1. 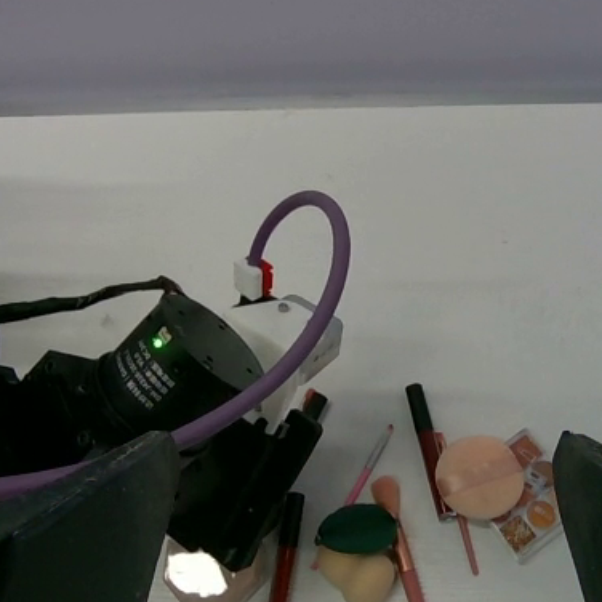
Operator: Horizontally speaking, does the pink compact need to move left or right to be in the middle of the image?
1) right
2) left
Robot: 2
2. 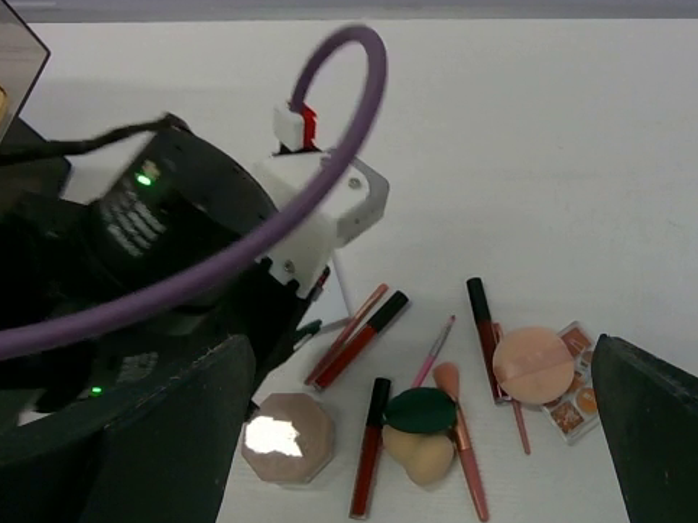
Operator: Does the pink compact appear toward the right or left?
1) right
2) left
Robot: 1
